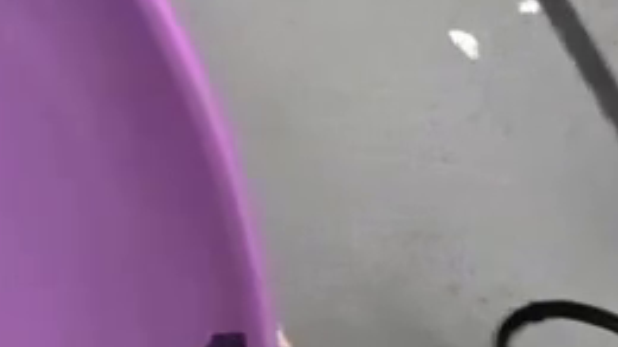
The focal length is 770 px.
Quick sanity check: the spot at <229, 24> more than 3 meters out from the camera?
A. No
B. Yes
A.
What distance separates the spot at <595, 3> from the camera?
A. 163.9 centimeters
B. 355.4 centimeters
A.
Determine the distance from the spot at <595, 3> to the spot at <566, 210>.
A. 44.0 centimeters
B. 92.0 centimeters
A.
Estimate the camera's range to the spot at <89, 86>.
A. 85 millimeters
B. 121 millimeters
B.
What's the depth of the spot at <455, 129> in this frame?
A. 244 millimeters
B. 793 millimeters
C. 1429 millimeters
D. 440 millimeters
C.
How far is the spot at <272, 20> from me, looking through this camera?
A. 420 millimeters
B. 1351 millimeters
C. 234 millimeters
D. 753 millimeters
B.
